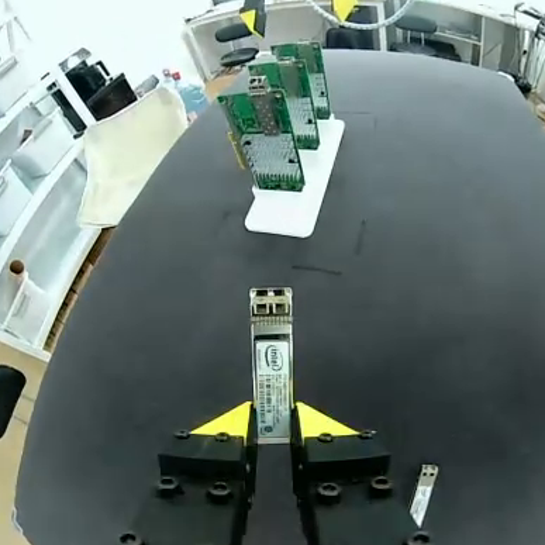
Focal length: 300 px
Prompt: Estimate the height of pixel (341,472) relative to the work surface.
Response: 162mm

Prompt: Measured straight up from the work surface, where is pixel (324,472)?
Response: 163mm

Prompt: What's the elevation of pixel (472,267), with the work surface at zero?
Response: 0mm

